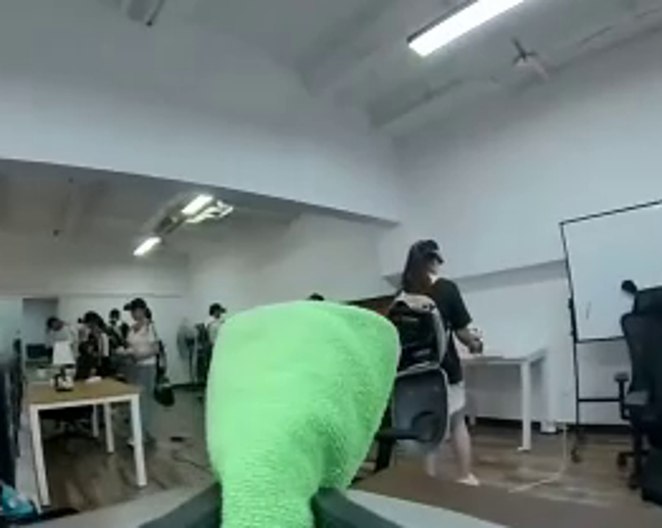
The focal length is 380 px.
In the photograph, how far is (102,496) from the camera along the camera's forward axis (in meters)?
2.02

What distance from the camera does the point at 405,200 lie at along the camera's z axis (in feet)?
12.86

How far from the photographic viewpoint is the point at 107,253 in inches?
191.01

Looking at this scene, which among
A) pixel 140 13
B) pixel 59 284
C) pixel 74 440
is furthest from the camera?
pixel 59 284

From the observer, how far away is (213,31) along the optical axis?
103.69 inches

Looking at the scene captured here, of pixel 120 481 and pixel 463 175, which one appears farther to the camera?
pixel 463 175

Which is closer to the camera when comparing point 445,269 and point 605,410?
point 605,410

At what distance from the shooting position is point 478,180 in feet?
11.16

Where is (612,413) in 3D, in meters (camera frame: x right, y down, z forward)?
(2.158, 1.060, 2.472)

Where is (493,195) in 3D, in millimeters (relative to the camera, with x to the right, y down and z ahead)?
(1438, -610, 3308)

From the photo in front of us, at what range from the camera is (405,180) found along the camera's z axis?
393.4 centimetres

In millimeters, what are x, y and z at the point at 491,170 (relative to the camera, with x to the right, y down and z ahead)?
(1431, -839, 3329)

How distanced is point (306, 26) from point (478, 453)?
137.95 inches

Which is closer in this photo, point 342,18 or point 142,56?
point 142,56

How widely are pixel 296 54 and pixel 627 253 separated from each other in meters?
2.90

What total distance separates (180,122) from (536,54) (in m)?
2.54

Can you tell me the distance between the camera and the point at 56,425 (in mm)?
3298

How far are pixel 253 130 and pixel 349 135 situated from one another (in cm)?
109.2

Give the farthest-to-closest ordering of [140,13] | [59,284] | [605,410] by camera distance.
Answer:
[59,284]
[605,410]
[140,13]

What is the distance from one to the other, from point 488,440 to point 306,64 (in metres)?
3.52

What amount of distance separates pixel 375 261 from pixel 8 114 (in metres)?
3.53

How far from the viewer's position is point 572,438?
8.646 feet

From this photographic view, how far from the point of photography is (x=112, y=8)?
2.08 m
